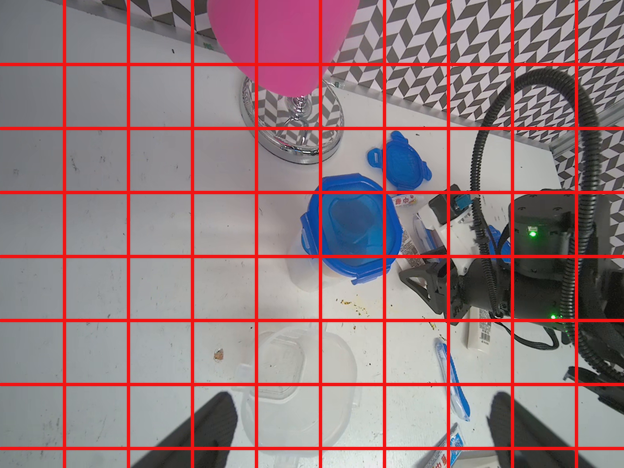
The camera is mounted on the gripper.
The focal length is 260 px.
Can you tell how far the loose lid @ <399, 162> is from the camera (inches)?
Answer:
roughly 17.4 in
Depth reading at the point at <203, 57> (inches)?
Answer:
roughly 15.7 in
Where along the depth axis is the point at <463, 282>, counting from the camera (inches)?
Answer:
roughly 11.6 in
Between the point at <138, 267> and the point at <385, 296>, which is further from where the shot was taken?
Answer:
the point at <385, 296>
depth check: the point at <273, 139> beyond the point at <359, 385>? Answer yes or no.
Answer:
yes
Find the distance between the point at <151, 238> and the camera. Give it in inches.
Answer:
roughly 12.3 in
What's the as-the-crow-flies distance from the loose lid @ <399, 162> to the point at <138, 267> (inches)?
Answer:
roughly 15.4 in
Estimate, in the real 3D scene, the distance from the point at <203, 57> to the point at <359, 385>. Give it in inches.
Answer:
roughly 18.2 in
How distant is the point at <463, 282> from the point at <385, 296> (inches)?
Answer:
roughly 4.4 in
